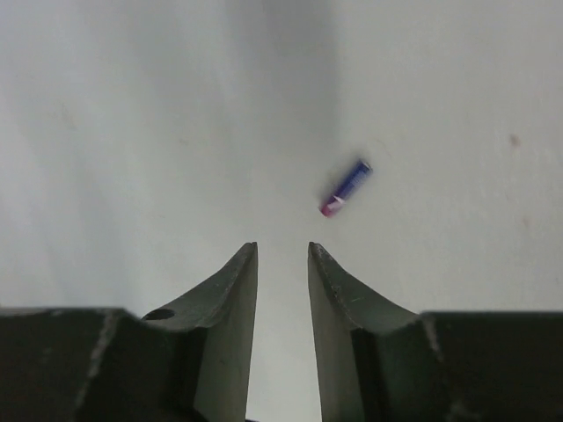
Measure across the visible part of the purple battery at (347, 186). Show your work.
True size ≈ 4.6 cm
Edges: (324, 215), (366, 163)
Apparent size = √((366 − 324)² + (215 − 163)²) = 67 px
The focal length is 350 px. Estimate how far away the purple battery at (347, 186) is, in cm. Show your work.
Distance = focal length × true size ÷ apparent size = 350 × 4.6 ÷ 67 = 24.0 cm
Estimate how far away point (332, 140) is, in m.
0.222
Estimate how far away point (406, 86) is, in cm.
19.6
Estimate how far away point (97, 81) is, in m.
0.279
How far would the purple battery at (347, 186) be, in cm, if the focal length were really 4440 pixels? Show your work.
Distance = focal length × true size ÷ apparent size = 4440 × 4.6 ÷ 67 = 304.8 cm
